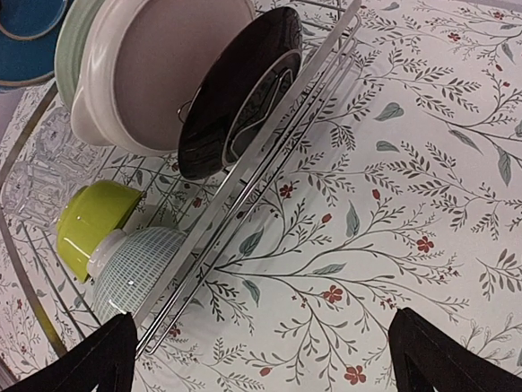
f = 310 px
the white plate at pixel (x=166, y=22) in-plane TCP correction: left: 2.7in, then up: 4.1in
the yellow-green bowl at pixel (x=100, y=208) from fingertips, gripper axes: left: 5.4in, then down: 1.6in, then forward: 5.6in
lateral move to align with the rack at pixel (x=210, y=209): left: 1.2in
